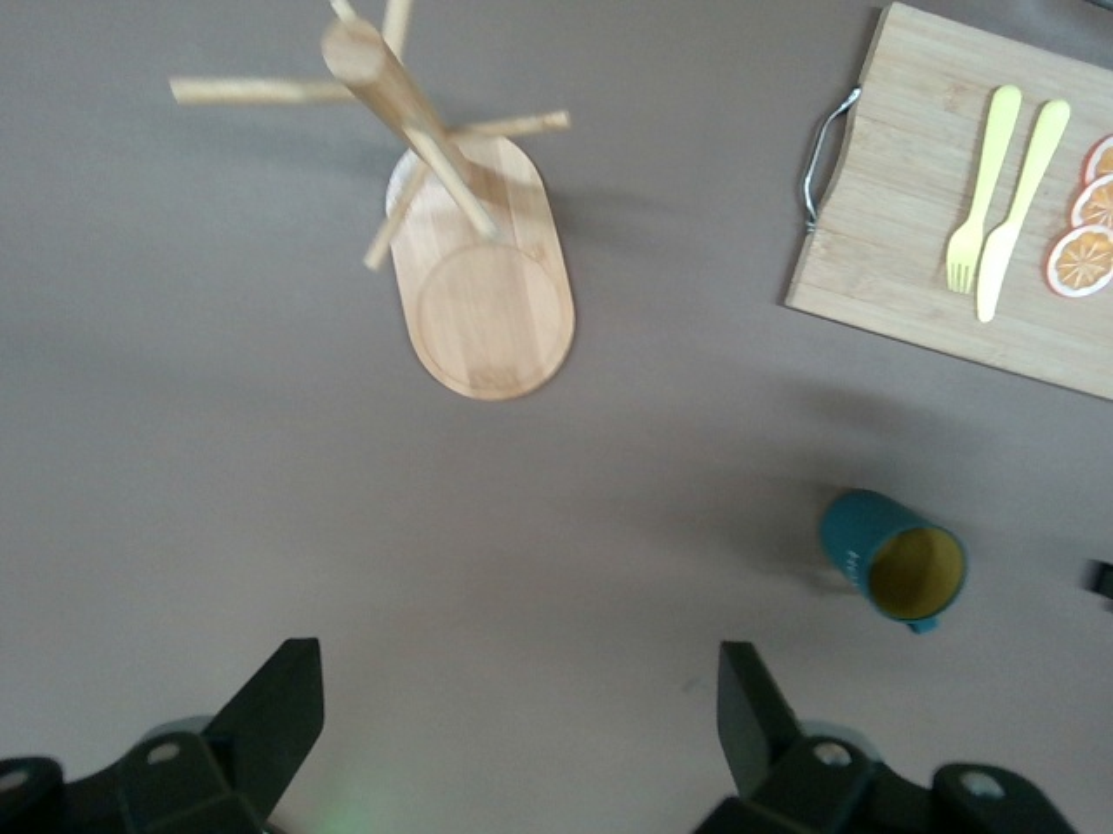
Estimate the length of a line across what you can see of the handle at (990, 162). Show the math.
Actual span ≈ 9.8 cm
Endpoints: (977, 215), (1010, 85)
Span in pixels = sqrt((1010 - 977)^2 + (215 - 85)^2) = 134 px
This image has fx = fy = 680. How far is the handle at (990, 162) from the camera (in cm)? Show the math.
Depth = focal length * actual span / span in pixels = 680 * 9.8 / 134 = 49.7 cm
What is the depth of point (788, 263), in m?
0.562
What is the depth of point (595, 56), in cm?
52.8
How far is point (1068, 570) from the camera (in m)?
0.621
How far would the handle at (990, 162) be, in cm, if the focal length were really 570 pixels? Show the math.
Depth = focal length * actual span / span in pixels = 570 * 9.8 / 134 = 41.7 cm
